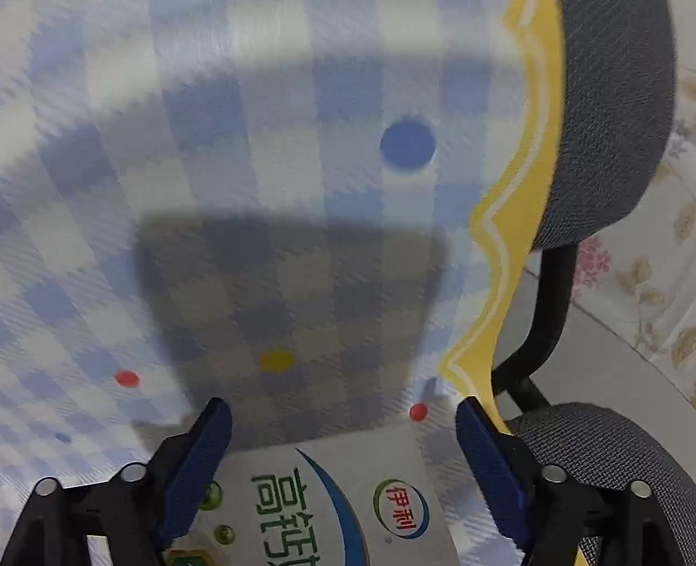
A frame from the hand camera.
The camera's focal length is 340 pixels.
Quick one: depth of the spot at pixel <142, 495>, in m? 0.060m
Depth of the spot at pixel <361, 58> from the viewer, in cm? 6.0cm
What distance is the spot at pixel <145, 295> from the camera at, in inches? 3.0in
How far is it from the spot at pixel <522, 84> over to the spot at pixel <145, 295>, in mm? 112mm
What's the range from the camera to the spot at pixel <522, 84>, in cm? 7.0cm
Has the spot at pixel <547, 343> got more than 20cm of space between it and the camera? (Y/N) N
